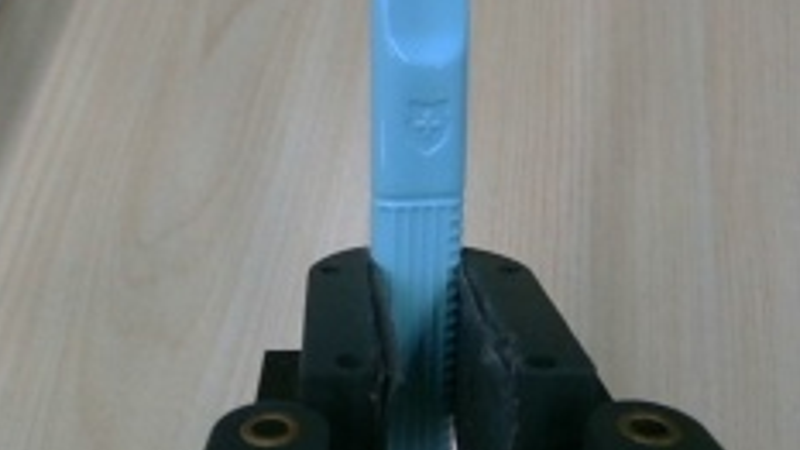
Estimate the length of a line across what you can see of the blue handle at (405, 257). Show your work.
Actual span ≈ 1.0 cm
Edge pixels: (373, 257), (458, 258)
Apparent span = sqrt((458 - 373)^2 + (258 - 257)^2) = 85 px
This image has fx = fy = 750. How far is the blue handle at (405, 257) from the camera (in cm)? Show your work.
Distance = focal length * actual span / apparent span = 750 * 1.0 / 85 = 8.8 cm
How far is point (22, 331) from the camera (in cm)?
20.9
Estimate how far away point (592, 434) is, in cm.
6.7
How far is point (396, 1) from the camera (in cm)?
8.0
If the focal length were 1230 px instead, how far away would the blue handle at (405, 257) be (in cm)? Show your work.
Distance = focal length * actual span / apparent span = 1230 * 1.0 / 85 = 14.5 cm
